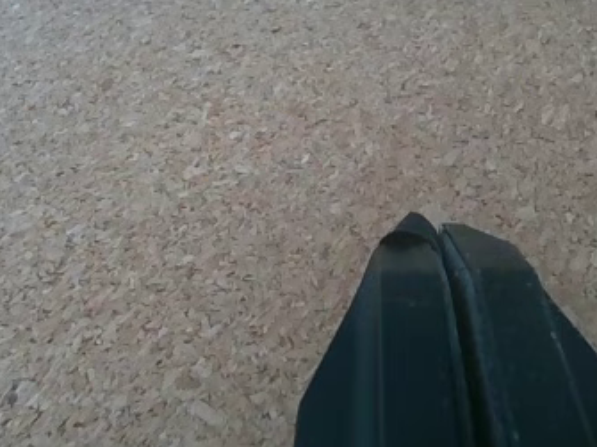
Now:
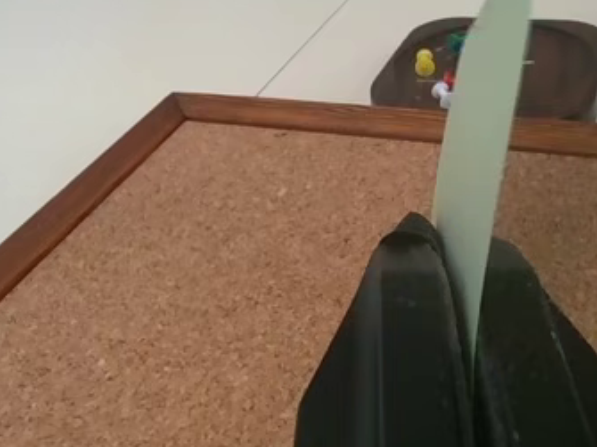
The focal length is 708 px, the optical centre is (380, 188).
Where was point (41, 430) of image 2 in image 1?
out of view
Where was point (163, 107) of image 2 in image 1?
out of view
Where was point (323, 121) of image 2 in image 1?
out of view
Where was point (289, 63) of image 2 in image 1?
out of view
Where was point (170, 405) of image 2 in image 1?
[74, 40]
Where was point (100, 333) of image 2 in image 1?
out of view
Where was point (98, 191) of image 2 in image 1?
out of view
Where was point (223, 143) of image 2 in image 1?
out of view
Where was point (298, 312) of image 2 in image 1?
out of view
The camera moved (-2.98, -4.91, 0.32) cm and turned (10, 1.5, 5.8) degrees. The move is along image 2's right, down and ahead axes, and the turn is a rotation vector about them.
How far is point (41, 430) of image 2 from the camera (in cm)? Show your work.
Match in image 1: out of view, so can't triangulate
Estimated depth ≈ 16.3 cm
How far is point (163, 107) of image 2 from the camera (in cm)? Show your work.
Match in image 1: out of view, so can't triangulate
Estimated depth ≈ 28.6 cm
